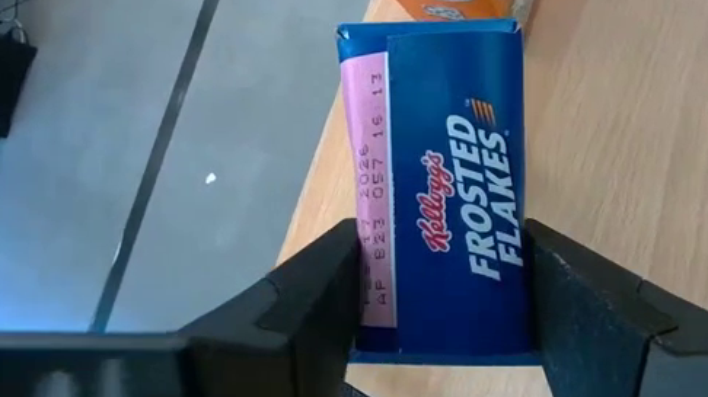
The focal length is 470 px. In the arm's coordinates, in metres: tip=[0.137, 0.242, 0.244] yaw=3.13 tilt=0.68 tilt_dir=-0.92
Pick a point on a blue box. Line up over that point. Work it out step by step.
Blue box: pixel (443, 186)
Going straight down, the gripper lands at: (445, 241)
Error right in the image: about 0.008 m
Error up in the image: about 0.011 m
Image right, in the arm's axes = (cos(yaw), sin(yaw)) = (cos(3.13), sin(3.13)) = (-1.000, 0.012)
Image up, in the arm's axes = (-sin(yaw), cos(yaw)) = (-0.012, -1.000)
Move = error right * image right + error up * image up = 0.008 * (-1.000, 0.012) + 0.011 * (-0.012, -1.000) = (-0.008, -0.011) m
Goal = tip + move = (0.137, 0.242) + (-0.008, -0.011) = (0.129, 0.231) m
Length of the move = sqrt((-0.008)^2 + (-0.011)^2) = 0.014 m
Lined up before moving (within 0.02 m)? 0.014 < 0.02, so yes
